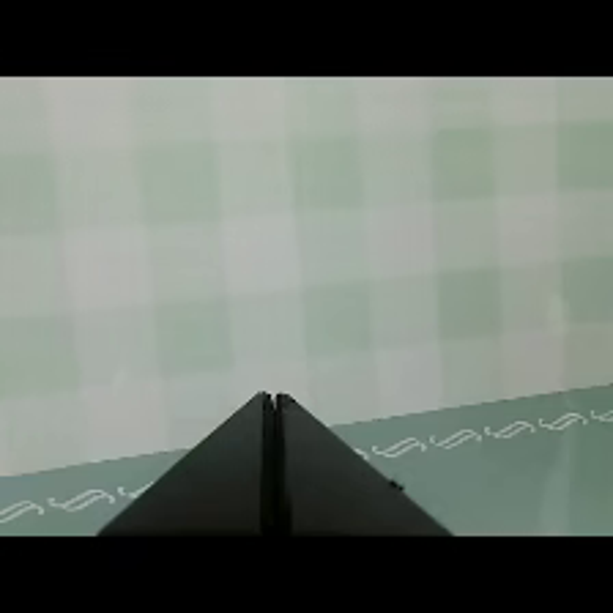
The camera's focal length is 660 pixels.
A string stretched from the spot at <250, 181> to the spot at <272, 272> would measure five centimetres.
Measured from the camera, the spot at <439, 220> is thirty-seven centimetres away.
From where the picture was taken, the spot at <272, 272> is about thirty-five centimetres away.
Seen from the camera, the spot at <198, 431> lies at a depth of thirty-five centimetres.
